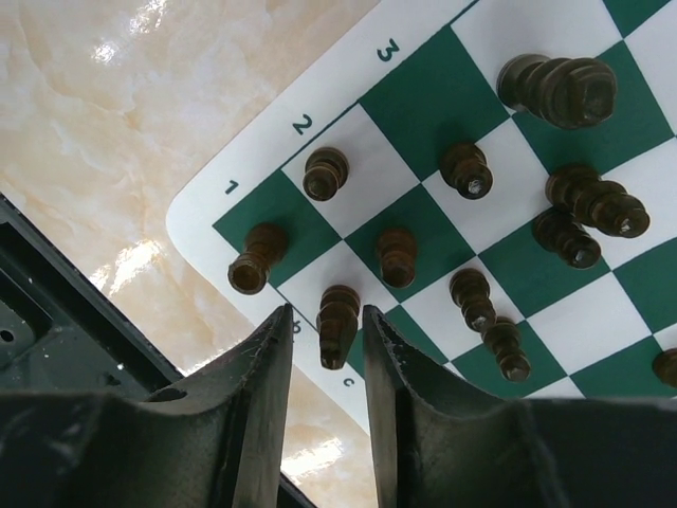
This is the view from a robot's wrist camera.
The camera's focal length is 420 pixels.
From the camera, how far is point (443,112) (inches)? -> 5.6
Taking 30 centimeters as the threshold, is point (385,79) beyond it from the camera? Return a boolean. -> False
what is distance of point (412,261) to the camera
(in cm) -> 14.3
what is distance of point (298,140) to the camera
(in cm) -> 15.0
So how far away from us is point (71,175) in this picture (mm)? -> 165
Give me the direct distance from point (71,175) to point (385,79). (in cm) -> 12.9
